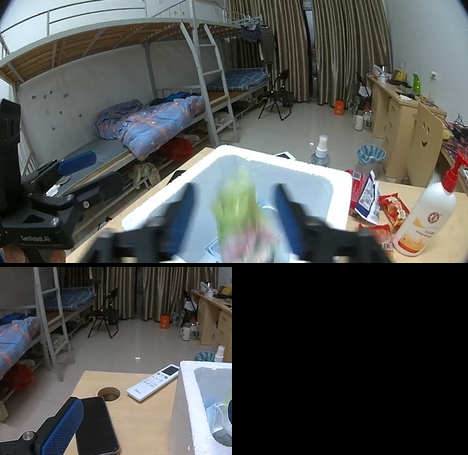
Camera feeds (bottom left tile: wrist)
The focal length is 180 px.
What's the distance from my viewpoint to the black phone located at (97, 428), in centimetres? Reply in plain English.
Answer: The distance between the lens and the black phone located at (97, 428) is 33.7 centimetres.
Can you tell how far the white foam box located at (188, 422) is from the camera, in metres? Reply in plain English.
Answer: The distance between the lens and the white foam box located at (188, 422) is 0.158 metres.
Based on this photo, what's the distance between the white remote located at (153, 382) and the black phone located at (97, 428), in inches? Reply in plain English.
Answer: The estimated distance from the black phone located at (97, 428) to the white remote located at (153, 382) is 7.7 inches.
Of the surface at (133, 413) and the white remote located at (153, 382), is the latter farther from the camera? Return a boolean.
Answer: True
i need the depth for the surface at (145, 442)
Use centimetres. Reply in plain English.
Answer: Seen from the camera, the surface at (145, 442) lies at a depth of 30.8 centimetres.
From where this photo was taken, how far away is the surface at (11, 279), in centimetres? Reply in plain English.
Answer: Along the camera's viewing axis, the surface at (11, 279) is 215.5 centimetres out.
